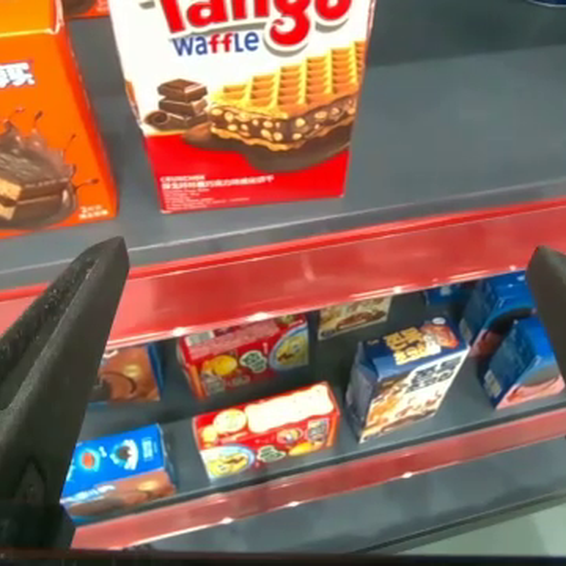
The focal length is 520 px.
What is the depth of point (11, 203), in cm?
23.0
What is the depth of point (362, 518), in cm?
81.4
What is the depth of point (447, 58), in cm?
36.3
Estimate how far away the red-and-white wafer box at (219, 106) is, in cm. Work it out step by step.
Physical size ≈ 9.5 cm
Opposite edges: (132, 106), (357, 106)
Size in pixels = 357 - 132 = 225 px
Depth = focal length × physical size / size in pixels = 520 × 9.5 / 225 = 22.0 cm
